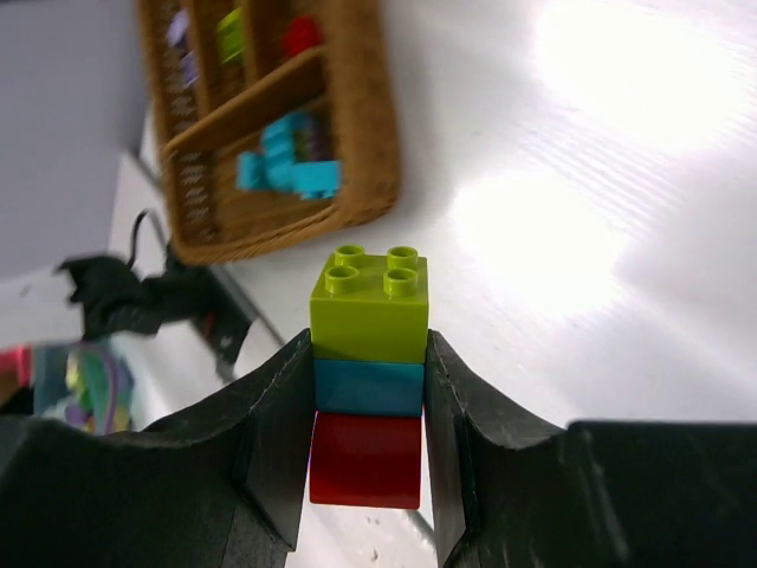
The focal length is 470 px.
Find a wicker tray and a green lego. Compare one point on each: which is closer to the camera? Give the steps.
Wicker tray: pixel (211, 121), depth ≈ 41.7 cm
Green lego: pixel (369, 301), depth ≈ 12.2 cm
Compare the depths: 12.2 < 41.7
Answer: green lego
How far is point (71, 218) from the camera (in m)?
0.720
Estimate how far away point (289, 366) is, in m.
0.108
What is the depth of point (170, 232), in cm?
50.1
